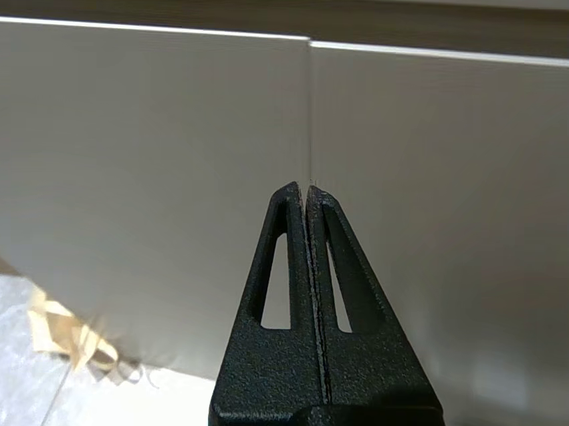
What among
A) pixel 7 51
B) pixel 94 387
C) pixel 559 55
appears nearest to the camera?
pixel 559 55

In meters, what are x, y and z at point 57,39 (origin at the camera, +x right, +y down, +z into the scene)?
(-0.147, -0.112, 0.274)

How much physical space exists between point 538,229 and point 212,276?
1.148 ft

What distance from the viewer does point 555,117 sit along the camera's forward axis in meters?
0.245

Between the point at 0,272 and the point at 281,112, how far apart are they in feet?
3.675

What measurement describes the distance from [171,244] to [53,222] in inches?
5.98

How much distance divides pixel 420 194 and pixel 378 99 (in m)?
0.089

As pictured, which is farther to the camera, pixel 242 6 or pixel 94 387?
pixel 94 387

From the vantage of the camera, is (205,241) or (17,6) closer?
(17,6)

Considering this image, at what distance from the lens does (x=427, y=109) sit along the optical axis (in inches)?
10.09

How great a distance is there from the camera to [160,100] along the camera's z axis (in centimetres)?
29.8

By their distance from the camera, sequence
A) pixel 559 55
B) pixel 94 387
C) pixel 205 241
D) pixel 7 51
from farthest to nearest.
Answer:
1. pixel 94 387
2. pixel 205 241
3. pixel 7 51
4. pixel 559 55

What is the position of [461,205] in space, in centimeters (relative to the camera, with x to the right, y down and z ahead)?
(12.6, -0.5, 31.5)

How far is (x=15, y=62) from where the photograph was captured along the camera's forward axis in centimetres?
29.8

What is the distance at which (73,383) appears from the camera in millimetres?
970

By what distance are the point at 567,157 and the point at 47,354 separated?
1106 millimetres

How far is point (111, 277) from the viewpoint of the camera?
24.18 inches

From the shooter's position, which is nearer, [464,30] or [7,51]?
[464,30]

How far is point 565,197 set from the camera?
0.290m

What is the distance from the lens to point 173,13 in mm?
251

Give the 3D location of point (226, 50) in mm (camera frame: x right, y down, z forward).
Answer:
(-35, -96, 255)

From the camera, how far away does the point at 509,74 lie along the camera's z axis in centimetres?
23.1

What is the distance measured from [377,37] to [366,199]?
130mm
